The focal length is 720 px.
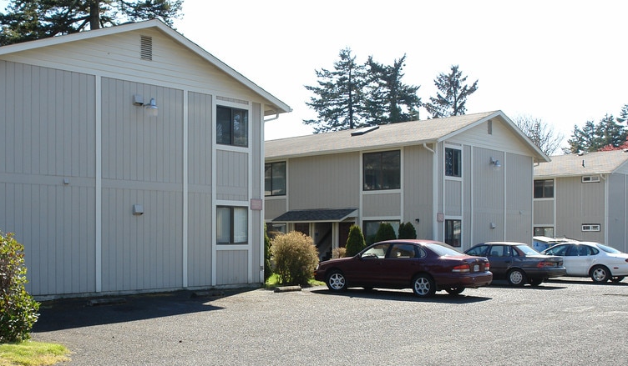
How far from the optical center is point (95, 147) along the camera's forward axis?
16866mm

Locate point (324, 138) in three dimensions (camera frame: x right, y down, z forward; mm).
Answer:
(457, -2070, 34142)

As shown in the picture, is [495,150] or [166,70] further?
[495,150]

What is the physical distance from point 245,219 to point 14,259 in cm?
1039

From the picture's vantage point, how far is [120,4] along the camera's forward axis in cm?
3006

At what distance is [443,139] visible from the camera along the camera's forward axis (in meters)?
28.0

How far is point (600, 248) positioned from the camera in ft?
85.9

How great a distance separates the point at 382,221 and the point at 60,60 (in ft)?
53.5

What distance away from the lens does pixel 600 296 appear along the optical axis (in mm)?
19392

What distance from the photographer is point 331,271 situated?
20369mm

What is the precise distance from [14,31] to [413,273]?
64.0 ft

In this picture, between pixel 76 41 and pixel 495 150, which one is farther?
pixel 495 150

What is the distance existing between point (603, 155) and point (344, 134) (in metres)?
17.4

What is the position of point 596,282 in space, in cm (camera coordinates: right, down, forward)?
(961, 342, 2563)

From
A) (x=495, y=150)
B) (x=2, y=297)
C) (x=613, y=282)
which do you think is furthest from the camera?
(x=495, y=150)

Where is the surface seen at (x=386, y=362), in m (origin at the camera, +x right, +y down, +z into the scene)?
(0.93, 2.34, 9.45)

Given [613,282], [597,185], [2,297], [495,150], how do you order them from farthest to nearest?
[597,185]
[495,150]
[613,282]
[2,297]

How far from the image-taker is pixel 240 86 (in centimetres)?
2050

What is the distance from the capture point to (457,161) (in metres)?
29.8

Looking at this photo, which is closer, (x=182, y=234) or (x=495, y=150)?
(x=182, y=234)

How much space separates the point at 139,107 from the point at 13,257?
309 inches

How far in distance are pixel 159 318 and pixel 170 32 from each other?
793 centimetres

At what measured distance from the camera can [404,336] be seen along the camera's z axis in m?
11.7
